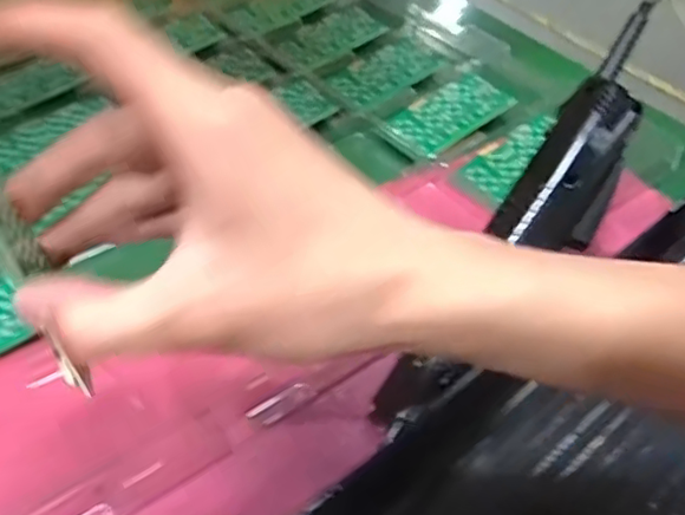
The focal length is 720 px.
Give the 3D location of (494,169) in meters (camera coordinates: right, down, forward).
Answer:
(0.098, -0.057, 0.463)

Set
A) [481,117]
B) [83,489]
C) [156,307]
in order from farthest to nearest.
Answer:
[481,117], [83,489], [156,307]

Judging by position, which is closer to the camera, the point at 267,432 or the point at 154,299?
the point at 154,299

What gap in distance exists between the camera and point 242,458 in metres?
0.316

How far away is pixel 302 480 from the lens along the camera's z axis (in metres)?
0.313

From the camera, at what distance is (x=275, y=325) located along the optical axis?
0.197m

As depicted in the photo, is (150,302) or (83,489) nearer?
(150,302)

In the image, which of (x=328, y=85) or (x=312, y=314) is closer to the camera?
(x=312, y=314)

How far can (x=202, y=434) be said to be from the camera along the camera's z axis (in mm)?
322

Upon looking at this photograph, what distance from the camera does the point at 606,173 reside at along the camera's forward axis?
34.4 centimetres

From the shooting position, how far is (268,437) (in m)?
0.325

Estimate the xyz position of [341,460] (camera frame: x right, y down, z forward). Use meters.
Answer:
(0.000, 0.091, 0.320)

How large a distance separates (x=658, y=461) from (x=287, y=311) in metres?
0.204

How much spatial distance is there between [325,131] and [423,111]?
0.234 feet

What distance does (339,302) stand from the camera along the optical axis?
0.655 feet

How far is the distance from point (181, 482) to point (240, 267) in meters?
0.149

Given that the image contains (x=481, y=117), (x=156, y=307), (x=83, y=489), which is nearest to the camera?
(x=156, y=307)

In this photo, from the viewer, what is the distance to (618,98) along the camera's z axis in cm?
34.9

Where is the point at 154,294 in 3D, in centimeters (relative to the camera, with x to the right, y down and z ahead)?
(-5.1, 1.0, 19.3)

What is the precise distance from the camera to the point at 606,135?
0.341 meters

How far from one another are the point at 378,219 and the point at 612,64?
21.2 cm

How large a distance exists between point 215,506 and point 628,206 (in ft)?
1.016

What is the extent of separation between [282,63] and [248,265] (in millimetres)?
390
